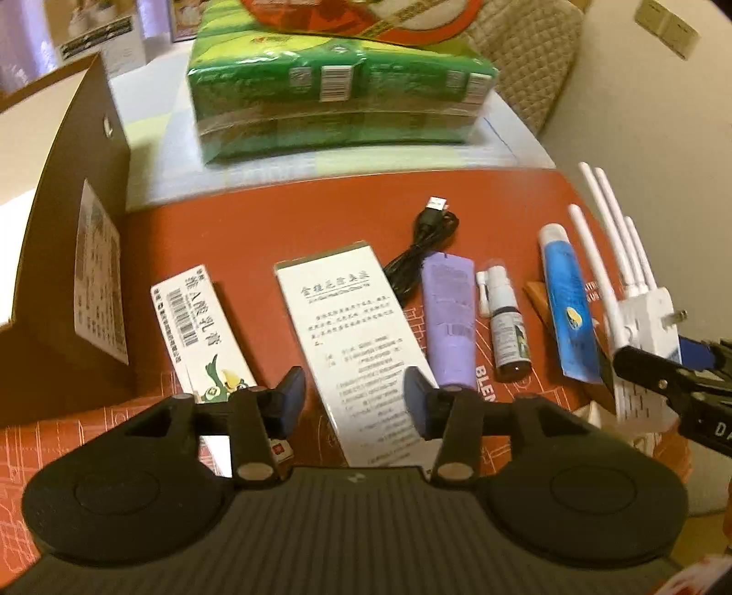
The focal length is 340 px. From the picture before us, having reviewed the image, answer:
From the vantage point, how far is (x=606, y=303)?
5.96 inches

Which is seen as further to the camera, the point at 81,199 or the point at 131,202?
the point at 131,202

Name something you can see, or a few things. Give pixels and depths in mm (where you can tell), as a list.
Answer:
- small spray bottle (503, 329): 211 mm
- open brown cardboard box (68, 256): 123 mm
- purple tube (447, 320): 206 mm
- black USB cable (421, 256)
- blue tube (567, 311): 222 mm

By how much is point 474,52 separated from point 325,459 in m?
0.37

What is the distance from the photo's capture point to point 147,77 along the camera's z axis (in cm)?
33.6

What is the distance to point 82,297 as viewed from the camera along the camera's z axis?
132 mm

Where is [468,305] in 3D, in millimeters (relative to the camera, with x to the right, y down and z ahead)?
(74, 10, 218)

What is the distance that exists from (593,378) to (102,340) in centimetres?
31.1

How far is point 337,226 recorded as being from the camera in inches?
10.17

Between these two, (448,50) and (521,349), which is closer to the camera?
(521,349)

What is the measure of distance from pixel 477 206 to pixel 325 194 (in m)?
0.14

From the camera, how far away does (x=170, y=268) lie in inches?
8.74

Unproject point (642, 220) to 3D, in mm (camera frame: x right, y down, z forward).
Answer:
(702, -173, 606)

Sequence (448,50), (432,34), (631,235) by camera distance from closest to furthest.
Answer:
(631,235)
(432,34)
(448,50)

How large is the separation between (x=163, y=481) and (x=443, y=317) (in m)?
0.18

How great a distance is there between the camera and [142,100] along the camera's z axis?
31.0cm

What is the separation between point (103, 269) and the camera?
16.9cm

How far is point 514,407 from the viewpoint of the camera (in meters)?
0.09
